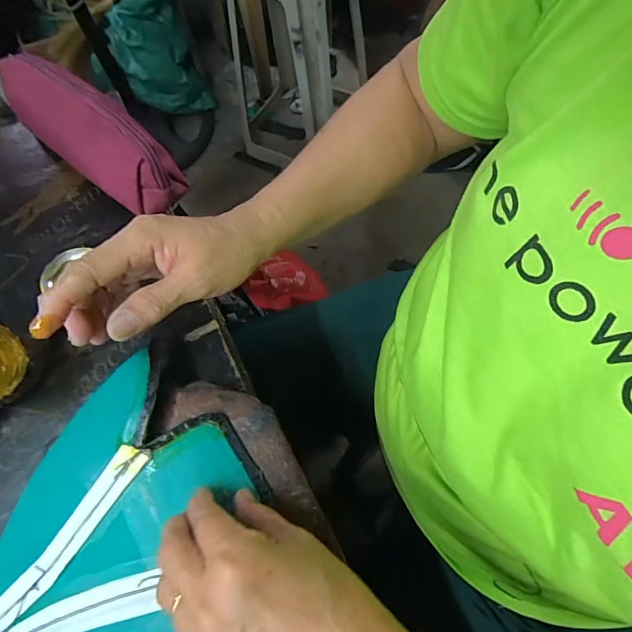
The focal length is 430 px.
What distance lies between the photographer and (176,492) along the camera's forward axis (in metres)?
0.286

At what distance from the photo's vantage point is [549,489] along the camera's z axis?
22.2 cm

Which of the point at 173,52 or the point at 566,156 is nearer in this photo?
the point at 566,156

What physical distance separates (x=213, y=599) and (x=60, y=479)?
0.554 feet

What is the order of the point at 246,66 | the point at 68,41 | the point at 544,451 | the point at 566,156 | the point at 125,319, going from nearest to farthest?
the point at 566,156
the point at 544,451
the point at 125,319
the point at 68,41
the point at 246,66

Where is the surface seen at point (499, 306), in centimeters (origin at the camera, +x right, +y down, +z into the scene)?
(9.7, -0.5, 22.2)

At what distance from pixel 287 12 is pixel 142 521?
1.067 metres

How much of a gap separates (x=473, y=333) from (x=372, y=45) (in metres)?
1.697

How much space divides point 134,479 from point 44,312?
0.124 metres

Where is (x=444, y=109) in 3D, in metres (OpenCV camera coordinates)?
(0.089, -0.143, 0.296)

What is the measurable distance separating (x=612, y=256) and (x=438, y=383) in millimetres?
139

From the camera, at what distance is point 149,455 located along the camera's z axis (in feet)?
0.960

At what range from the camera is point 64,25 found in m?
1.324

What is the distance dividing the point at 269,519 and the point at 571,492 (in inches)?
6.40

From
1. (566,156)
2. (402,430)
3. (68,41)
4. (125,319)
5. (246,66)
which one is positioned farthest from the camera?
(246,66)

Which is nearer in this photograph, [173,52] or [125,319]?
[125,319]

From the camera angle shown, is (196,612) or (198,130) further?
(198,130)

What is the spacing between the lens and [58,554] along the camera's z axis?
276 mm

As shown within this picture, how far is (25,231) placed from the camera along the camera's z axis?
1.385 feet

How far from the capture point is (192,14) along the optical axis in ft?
5.155

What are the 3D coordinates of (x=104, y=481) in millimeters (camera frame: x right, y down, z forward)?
(-143, 112, 289)

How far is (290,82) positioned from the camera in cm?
150.9

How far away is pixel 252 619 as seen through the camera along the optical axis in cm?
18.6
